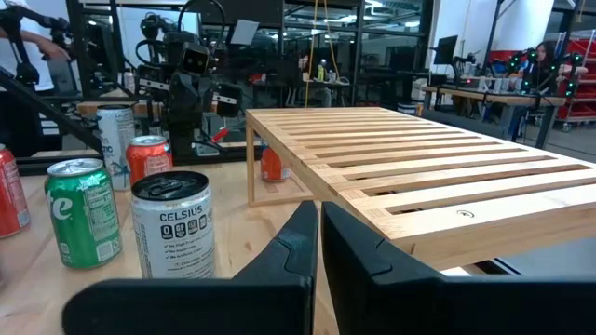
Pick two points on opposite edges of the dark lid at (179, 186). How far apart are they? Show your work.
True size: about 5.4 cm
Edge pixels: (132, 186), (207, 186)
Size in pixels = 207 - 132 = 75 px
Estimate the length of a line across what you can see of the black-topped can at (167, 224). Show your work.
True size: about 5.3 cm
Edge pixels: (134, 225), (213, 224)
Size in pixels = sqrt((213 - 134)^2 + (225 - 224)^2) = 79 px
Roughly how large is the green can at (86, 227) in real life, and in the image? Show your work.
True size: about 13.0 cm
Edge pixels: (72, 160), (95, 267)
Size in pixels = sqrt((95 - 72)^2 + (267 - 160)^2) = 109 px
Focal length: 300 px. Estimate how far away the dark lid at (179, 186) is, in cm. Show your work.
Distance from the camera = focal length * true size / size in pixels = 300 * 5.4 / 75 = 21.6 cm
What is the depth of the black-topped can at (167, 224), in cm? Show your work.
Distance from the camera = focal length * true size / size in pixels = 300 * 5.3 / 79 = 20.1 cm
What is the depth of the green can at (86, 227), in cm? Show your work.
Distance from the camera = focal length * true size / size in pixels = 300 * 13.0 / 109 = 35.8 cm
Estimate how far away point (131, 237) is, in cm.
41.7
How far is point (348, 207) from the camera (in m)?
0.181
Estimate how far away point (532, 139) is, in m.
3.244
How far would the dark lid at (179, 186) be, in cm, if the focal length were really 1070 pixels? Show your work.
Distance from the camera = focal length * true size / size in pixels = 1070 * 5.4 / 75 = 77.0 cm
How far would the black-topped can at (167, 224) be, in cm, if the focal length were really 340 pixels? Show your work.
Distance from the camera = focal length * true size / size in pixels = 340 * 5.3 / 79 = 22.8 cm
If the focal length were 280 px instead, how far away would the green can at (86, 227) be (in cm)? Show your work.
Distance from the camera = focal length * true size / size in pixels = 280 * 13.0 / 109 = 33.4 cm
